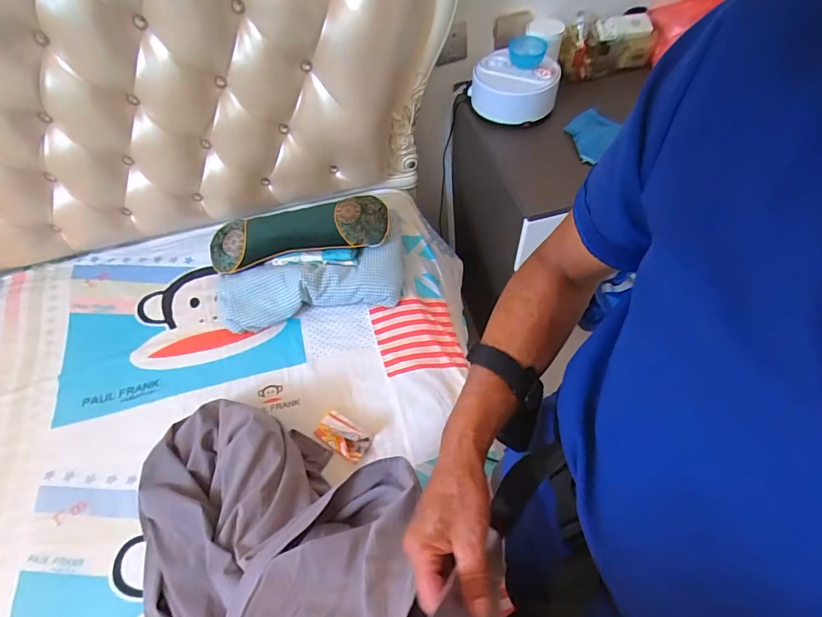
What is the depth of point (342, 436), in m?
0.836
